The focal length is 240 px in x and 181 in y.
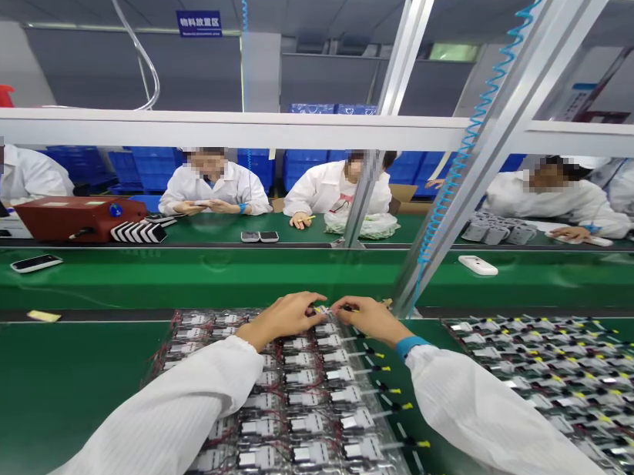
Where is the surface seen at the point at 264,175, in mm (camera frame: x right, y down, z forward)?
(-821, -1275, 3611)

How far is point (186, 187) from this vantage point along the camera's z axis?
1.023 metres

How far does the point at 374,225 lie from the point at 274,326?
680 millimetres

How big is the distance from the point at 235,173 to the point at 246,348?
0.960 m

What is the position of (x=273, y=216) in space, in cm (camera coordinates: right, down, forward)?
(-20.2, -12.5, 109.0)

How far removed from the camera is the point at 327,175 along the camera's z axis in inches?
43.57

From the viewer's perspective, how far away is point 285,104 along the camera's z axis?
356.6 cm

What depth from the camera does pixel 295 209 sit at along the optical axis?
3.602 ft

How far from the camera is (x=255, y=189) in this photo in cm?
108.1

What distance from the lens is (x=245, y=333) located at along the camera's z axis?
1.126ft

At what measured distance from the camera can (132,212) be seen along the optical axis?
0.838 meters

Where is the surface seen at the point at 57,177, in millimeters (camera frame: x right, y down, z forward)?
(-1243, -383, 970)

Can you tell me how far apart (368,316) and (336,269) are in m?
0.925

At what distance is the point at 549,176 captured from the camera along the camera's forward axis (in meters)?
1.263

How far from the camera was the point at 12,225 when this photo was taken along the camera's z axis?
2.220ft
